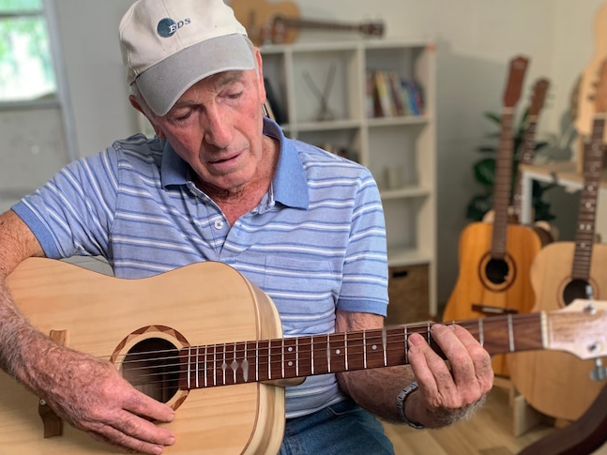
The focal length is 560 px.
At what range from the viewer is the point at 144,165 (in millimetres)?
1167

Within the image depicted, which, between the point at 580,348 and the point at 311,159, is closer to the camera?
the point at 580,348

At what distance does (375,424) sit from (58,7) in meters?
2.71

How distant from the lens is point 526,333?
0.82 meters

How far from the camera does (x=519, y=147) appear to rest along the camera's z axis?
2855 millimetres

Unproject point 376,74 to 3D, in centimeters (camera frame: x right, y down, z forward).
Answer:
(38, -79, 290)

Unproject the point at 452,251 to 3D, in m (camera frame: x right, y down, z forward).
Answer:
(0.90, 0.15, 3.35)

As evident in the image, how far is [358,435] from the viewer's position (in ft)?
3.45

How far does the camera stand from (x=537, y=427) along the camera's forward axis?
81.9 inches

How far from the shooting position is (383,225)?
3.60 feet

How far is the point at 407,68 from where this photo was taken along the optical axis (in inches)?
122

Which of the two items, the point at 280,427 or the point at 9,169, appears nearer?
the point at 280,427

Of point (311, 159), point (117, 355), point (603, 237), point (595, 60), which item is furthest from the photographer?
point (603, 237)

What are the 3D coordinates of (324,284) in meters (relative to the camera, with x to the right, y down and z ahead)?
(0.04, 0.11, 1.05)

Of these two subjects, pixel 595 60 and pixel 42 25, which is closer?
pixel 595 60

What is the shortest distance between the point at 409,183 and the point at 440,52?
2.48 feet

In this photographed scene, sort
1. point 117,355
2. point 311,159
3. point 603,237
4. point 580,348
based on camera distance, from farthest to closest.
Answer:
point 603,237, point 311,159, point 117,355, point 580,348

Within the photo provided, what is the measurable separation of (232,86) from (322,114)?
2140 millimetres

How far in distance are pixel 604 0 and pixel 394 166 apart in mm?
1329

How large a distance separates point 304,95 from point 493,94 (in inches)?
42.9

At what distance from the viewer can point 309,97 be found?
3.13m

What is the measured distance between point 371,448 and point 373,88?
2230 mm

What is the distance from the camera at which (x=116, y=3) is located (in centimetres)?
292
